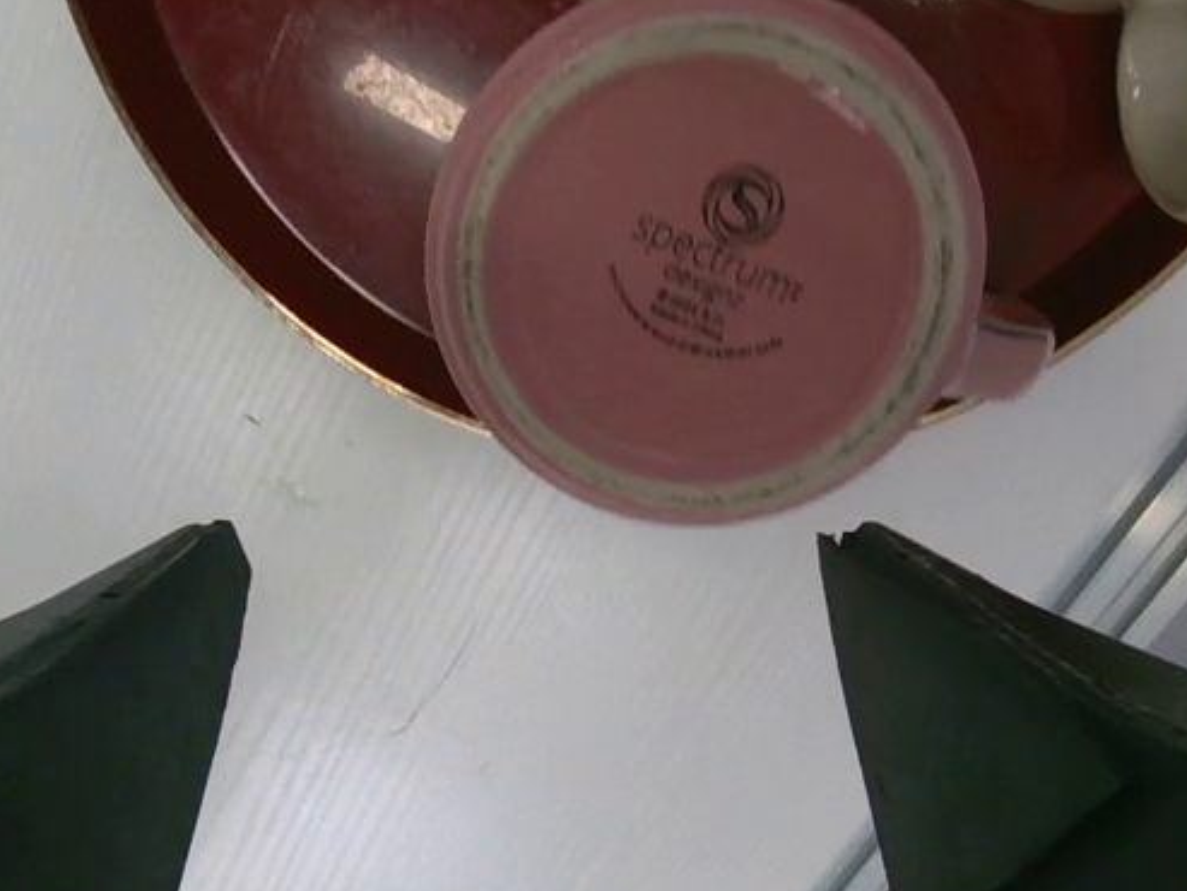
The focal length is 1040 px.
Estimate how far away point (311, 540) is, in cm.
30.9
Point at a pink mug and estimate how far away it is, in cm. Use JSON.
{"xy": [711, 307], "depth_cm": 16.1}
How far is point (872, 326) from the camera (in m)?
0.157
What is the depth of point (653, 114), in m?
0.152
